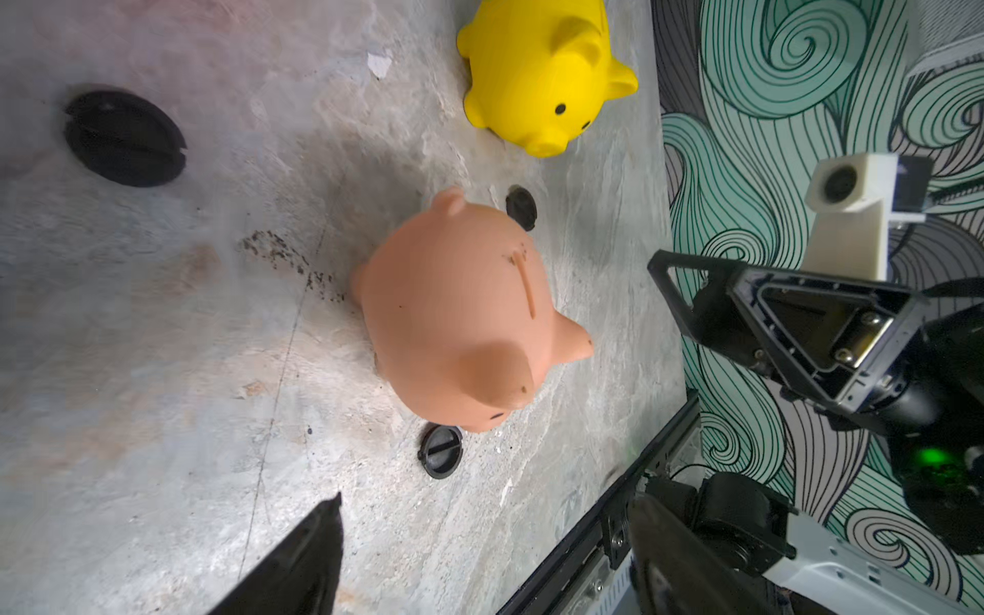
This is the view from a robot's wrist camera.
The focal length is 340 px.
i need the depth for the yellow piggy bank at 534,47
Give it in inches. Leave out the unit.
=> 9.2
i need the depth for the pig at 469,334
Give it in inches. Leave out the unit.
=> 6.3
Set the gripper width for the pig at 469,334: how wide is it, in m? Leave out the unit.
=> 0.102
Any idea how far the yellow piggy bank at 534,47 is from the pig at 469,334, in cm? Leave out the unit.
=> 19.8
